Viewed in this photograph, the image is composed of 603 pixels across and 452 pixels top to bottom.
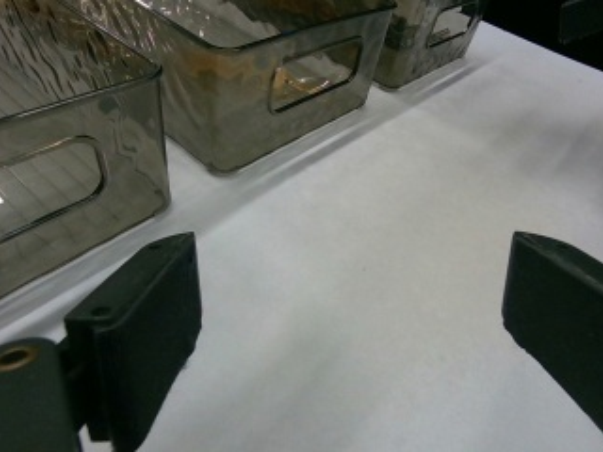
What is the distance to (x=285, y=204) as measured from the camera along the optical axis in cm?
23.5

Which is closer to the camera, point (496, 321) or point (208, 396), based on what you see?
point (208, 396)

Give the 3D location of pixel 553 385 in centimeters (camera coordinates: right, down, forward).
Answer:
(11.4, 7.2, 17.9)

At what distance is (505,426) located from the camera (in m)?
0.164

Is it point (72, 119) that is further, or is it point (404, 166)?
point (404, 166)

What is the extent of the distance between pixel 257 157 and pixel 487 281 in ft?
0.494

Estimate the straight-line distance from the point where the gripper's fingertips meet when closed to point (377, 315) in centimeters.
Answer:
9.0

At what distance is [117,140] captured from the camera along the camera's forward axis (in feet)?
0.550

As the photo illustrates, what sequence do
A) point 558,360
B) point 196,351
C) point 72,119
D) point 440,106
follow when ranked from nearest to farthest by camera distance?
point 558,360
point 72,119
point 196,351
point 440,106

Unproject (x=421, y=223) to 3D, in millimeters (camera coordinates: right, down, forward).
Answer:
(71, -2, 240)

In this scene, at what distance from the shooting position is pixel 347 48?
0.891 ft

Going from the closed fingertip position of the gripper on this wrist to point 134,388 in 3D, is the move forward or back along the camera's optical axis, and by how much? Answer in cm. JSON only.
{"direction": "back", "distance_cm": 4.3}

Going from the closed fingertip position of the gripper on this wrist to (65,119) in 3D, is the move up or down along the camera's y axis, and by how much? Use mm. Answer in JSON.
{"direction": "up", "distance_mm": 45}

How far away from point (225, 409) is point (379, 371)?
0.065 metres

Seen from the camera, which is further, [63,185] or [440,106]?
[440,106]

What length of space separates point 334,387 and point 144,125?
0.439 feet

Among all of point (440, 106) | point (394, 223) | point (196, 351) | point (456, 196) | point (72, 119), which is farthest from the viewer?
point (440, 106)

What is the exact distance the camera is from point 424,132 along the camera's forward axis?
1.018 ft

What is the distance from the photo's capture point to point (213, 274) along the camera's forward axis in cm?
19.6

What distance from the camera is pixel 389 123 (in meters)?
0.312

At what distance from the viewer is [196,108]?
0.218m

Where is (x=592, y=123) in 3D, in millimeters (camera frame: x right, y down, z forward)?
(274, -97, 369)

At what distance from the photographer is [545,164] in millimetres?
306

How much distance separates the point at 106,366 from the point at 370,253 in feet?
0.549

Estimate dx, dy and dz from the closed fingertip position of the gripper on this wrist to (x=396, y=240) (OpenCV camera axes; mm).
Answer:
(39, 0, 115)

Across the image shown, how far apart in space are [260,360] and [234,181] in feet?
0.362

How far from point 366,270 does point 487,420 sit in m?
0.085
